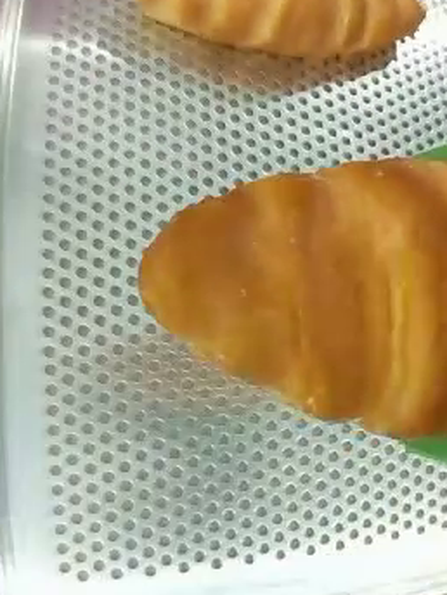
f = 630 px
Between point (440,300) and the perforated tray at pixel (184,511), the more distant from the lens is the perforated tray at pixel (184,511).
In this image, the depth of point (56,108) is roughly 0.266 m.
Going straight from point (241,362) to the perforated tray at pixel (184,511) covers 0.166 m.
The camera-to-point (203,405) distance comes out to 0.260 m.
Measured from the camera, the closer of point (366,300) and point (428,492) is point (366,300).
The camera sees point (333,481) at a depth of 0.267 m.
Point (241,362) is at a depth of 0.107 m.
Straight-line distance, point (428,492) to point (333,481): 0.051 m.
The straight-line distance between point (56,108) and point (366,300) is 0.211 m.
